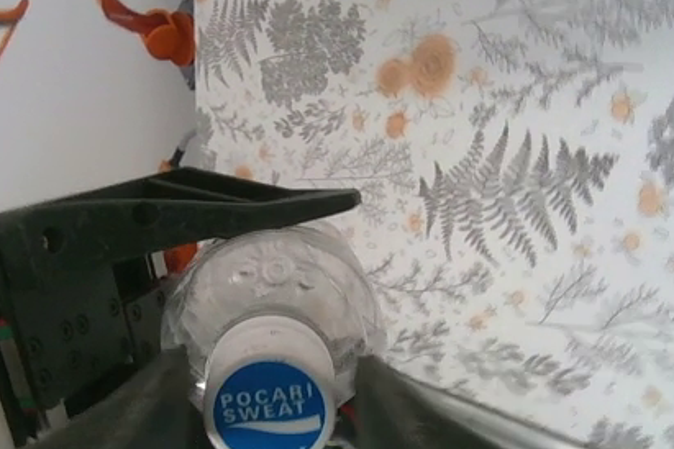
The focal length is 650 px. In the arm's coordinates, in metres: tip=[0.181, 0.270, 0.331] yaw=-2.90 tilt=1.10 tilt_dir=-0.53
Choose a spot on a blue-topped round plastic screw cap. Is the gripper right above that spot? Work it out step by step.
Blue-topped round plastic screw cap: at (268, 410)
Where the gripper would land: (271, 363)
Offset right in the image ≈ 0.005 m
Offset up in the image ≈ -0.008 m
Image right, in the arm's axes = (cos(yaw), sin(yaw)) = (cos(-2.90), sin(-2.90)) = (-0.971, -0.239)
Image up, in the arm's axes = (-sin(yaw), cos(yaw)) = (0.239, -0.971)
Move = offset right * image right + offset up * image up = 0.005 * (-0.971, -0.239) + (-0.008) * (0.239, -0.971) = (-0.007, 0.007) m
Goal = tip + move = (0.181, 0.270) + (-0.007, 0.007) = (0.174, 0.277) m
Distance to move = sqrt((-0.007)^2 + 0.007^2) = 0.010 m
Lined up (within 0.02 m)? 0.010 < 0.02, so yes
